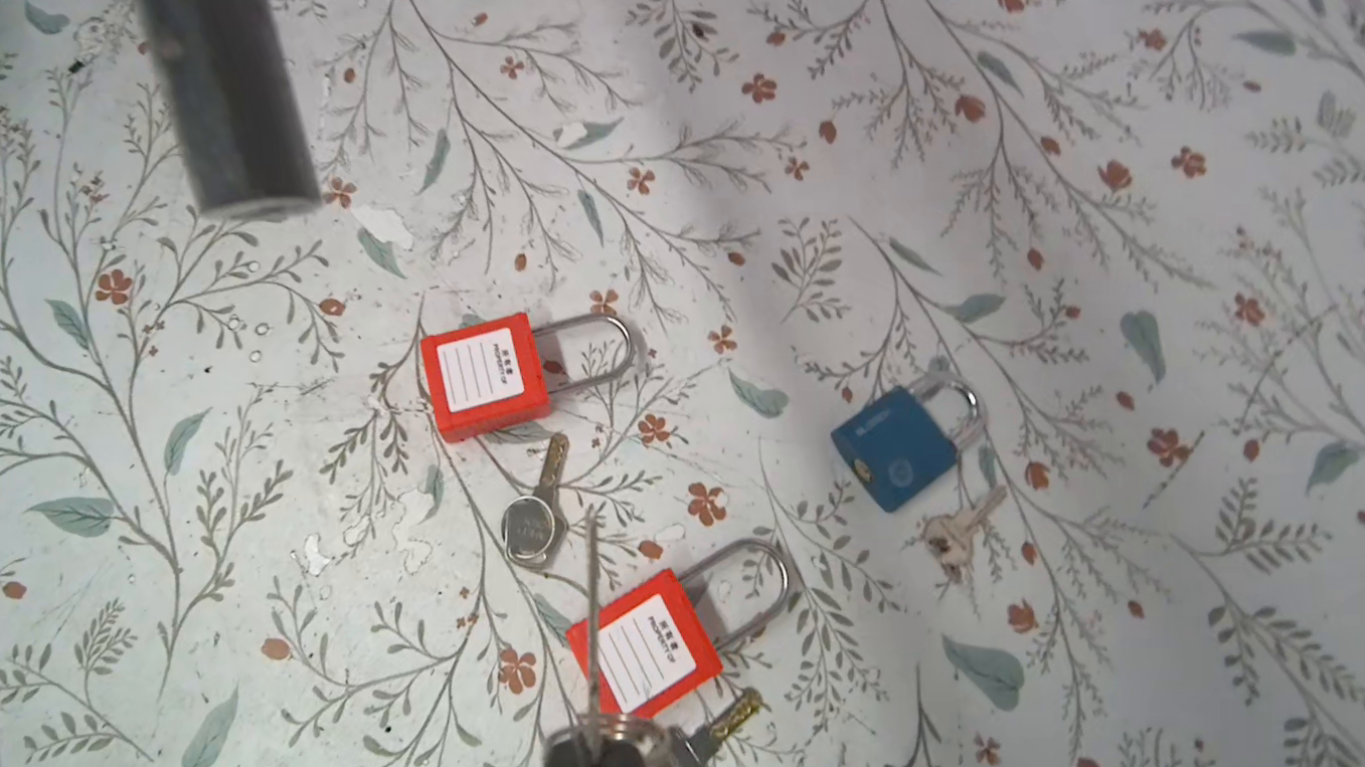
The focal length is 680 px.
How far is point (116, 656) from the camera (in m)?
0.255
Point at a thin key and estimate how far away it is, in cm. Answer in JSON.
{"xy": [949, 530], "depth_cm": 27.6}
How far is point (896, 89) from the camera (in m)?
0.341
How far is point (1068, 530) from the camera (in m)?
0.279
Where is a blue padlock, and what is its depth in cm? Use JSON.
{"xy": [895, 446], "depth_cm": 27.2}
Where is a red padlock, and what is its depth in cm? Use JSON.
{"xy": [660, 659], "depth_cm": 24.1}
